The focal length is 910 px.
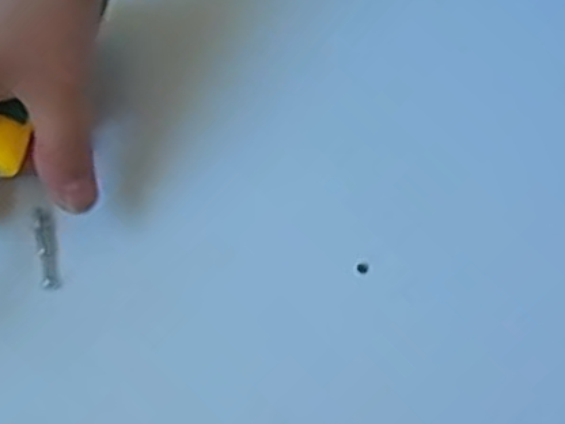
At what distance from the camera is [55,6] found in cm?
30.5

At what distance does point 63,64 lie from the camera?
12.30 inches

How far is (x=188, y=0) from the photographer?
0.399m

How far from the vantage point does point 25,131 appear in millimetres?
341

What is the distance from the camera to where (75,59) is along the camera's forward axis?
1.031ft

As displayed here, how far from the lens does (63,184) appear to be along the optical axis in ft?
1.069

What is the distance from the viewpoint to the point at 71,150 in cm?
32.4
